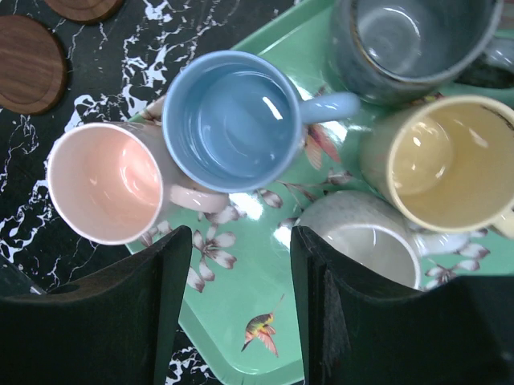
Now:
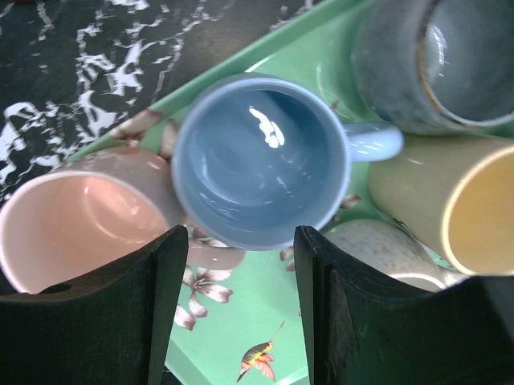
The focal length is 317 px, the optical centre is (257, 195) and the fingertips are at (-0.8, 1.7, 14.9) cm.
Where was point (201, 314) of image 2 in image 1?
[210, 278]
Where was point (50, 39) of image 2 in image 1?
[106, 48]
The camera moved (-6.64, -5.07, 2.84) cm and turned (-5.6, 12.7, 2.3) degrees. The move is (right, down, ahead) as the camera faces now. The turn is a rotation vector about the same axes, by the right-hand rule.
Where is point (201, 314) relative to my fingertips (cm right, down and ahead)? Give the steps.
Match in image 1: (210, 278)
Lens distortion: small
Corrected for the turn = (210, 278) rotated by (5.6, -12.7, -2.3) degrees = (139, 253)
Parallax in x = 139 − 201 = -62 px
Pixels from centre = 139 − 257 = -118 px
Depth = (focal length × move right − pixels from centre × move ahead) ÷ parallax = (317 × (-6.64) − (-118) × 2.84) ÷ (-62) = (-2104.88 − (-335.12)) ÷ (-62) = -1769.76 ÷ (-62) = 28.5 cm
Right of the camera = (x − centre x) × depth ÷ focal length = (201 − 257) × 28.5 ÷ 317 = -5.0 cm
Down from the camera = (y − centre y) × depth ÷ focal length = (314 − 195) × 28.5 ÷ 317 = 10.7 cm
From the fingertips = (right, down, depth) − fingertips = (-5.0, 10.7, 28.5) − (-0.8, 1.7, 14.9) = (-4.2, 9.0, 13.6) cm
Between the fingers? no
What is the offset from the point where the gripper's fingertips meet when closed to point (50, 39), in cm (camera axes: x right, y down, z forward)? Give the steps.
Match in image 1: (106, 48)
Lens distortion: small
Corrected for the turn = (106, 48) rotated by (5.6, -12.7, -2.3) degrees = (-13, -10)
Parallax in x = -13 − 50 = -63 px
Pixels from centre = -13 − 257 = -270 px
Depth = (focal length × move right − pixels from centre × move ahead) ÷ parallax = (317 × (-6.64) − (-270) × 2.84) ÷ (-63) = (-2104.88 − (-766.8)) ÷ (-63) = -1338.08 ÷ (-63) = 21.2 cm
Right of the camera ≈ -14.1 cm
Down from the camera ≈ -10.5 cm
From the fingertips = (right, down, depth) − fingertips = (-14.1, -10.5, 21.2) − (-0.8, 1.7, 14.9) = (-13.3, -12.2, 6.3) cm
Between the fingers? no
